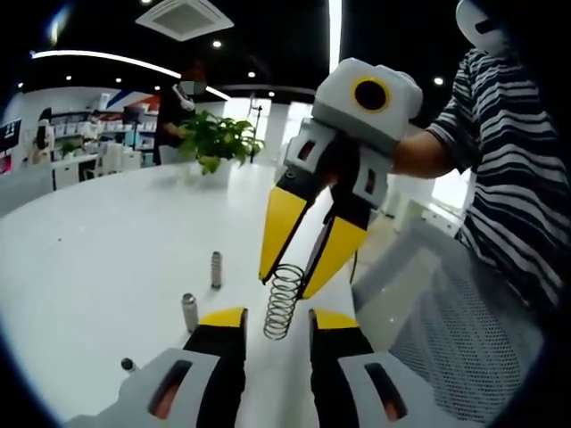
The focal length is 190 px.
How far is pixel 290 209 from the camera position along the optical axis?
10.0cm

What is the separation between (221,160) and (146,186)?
338 millimetres

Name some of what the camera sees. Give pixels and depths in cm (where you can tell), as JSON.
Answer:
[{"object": "spring", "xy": [283, 301]}, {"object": "sleeve", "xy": [456, 116]}, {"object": "plant", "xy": [217, 143], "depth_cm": 67.8}]

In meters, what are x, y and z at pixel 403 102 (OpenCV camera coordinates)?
(0.087, -0.086, 0.096)

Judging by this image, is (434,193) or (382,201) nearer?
(382,201)

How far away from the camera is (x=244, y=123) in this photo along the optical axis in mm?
710

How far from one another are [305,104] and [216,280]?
525.9 centimetres

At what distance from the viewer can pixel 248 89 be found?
4.134 metres

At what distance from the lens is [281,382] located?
0.440 feet

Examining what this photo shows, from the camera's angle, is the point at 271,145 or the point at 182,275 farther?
the point at 271,145

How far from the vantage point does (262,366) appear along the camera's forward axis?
0.149 meters

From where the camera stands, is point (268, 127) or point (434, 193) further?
point (268, 127)

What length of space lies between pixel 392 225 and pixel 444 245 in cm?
401.0

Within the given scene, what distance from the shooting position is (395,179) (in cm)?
403.6

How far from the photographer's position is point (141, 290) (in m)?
0.193

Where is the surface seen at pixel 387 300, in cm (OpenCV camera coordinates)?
(16.9, 12.8, 25.2)

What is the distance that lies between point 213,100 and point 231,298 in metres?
5.881

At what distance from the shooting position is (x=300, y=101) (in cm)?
432.3
